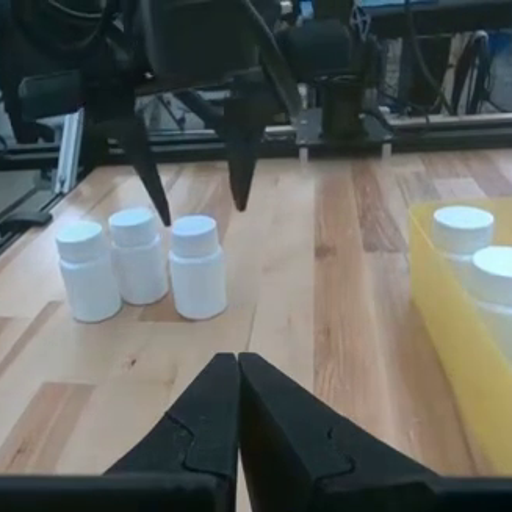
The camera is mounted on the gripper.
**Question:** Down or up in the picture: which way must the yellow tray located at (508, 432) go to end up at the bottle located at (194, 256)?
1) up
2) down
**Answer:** 1)

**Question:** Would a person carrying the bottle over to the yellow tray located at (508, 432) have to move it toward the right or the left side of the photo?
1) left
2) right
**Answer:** 2)

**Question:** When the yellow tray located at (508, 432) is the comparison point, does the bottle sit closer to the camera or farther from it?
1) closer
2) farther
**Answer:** 2)

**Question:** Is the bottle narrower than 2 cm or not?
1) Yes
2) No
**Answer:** 2)

